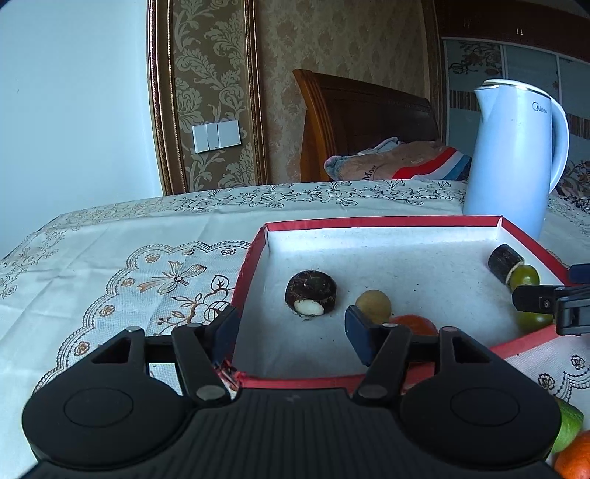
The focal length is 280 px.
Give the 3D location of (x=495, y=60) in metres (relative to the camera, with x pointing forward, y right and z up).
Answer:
(2.023, 2.406, 2.188)

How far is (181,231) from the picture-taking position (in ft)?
1.25

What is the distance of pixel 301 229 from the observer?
0.30 meters

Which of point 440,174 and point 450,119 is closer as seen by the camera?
point 440,174

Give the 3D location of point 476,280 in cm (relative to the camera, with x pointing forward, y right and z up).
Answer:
(23.4, 18.7, -3.6)

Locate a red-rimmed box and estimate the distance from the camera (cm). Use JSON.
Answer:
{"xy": [384, 222], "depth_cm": 30.0}

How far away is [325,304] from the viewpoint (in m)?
0.20

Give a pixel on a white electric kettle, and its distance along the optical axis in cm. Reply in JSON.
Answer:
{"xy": [513, 155], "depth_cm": 27.7}

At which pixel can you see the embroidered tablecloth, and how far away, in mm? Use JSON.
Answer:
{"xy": [111, 265], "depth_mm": 301}

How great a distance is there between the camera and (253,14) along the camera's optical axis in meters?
0.75

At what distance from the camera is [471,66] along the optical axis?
2305 millimetres

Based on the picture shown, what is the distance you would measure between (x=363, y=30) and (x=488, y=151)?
153.5 centimetres

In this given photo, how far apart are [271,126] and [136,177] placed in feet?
1.91

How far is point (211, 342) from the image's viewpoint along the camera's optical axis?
0.10 m

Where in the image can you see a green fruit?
[570,424]

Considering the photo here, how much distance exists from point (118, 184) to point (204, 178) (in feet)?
0.95

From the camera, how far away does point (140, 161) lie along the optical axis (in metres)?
0.71

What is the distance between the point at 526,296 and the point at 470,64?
371.2 cm

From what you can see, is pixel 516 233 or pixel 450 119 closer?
pixel 516 233

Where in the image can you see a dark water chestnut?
(311, 292)

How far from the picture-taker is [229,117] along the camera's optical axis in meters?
0.85

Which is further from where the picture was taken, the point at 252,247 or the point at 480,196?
the point at 480,196

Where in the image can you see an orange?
[575, 461]
